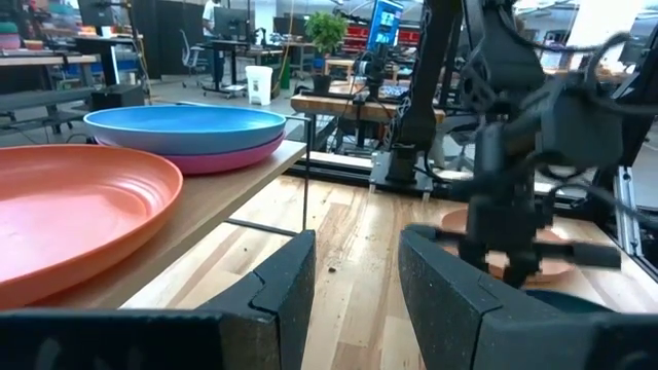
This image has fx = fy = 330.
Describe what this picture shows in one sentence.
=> A black gripper reaches over a wooden tabletop with colorful plates on a raised shelf to the left, another robot arm on the right, and a busy workshop in the background.
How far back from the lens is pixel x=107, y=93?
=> About 2.90 meters
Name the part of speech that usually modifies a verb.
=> An adverb.
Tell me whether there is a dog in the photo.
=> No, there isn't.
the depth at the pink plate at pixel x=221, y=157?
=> About 0.30 meters
